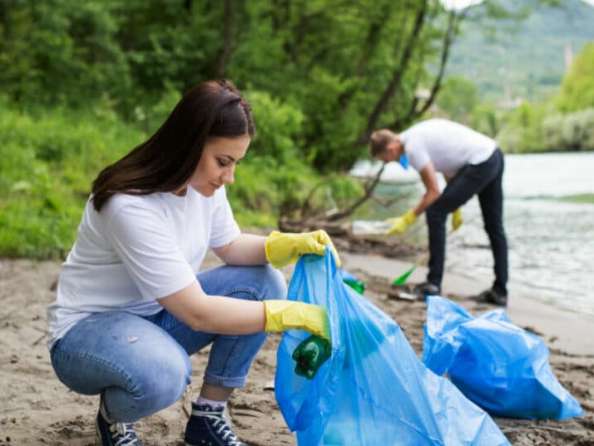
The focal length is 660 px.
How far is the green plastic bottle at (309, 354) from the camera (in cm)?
166.0
